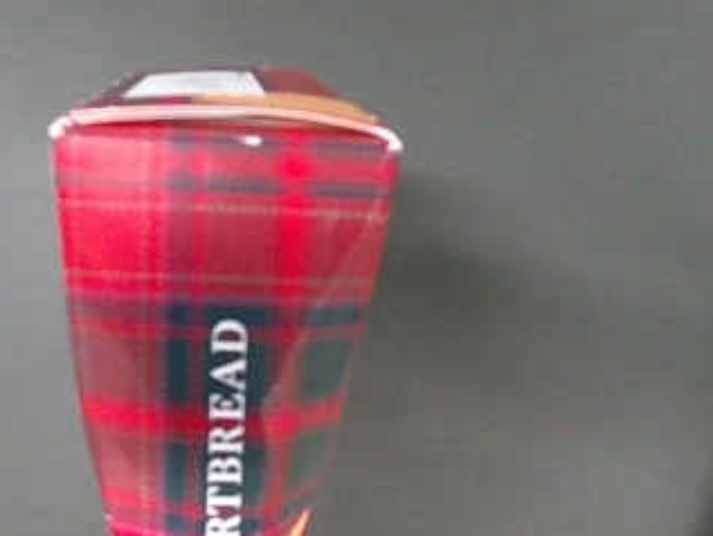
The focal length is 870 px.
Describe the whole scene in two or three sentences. A red tartan box with dark green and blue checks is seen close up against a plain grey background. White capital letters running along its side end in "RTBREAD", so it is most likely a shortbread box. The image is a little blurry, and a soft shadow falls to the right of the box.
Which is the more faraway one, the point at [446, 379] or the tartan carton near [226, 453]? It would be the point at [446, 379].
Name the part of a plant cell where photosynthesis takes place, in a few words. The chloroplast
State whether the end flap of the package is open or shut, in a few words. It looks shut.
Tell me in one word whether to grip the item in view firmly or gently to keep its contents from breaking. Gently
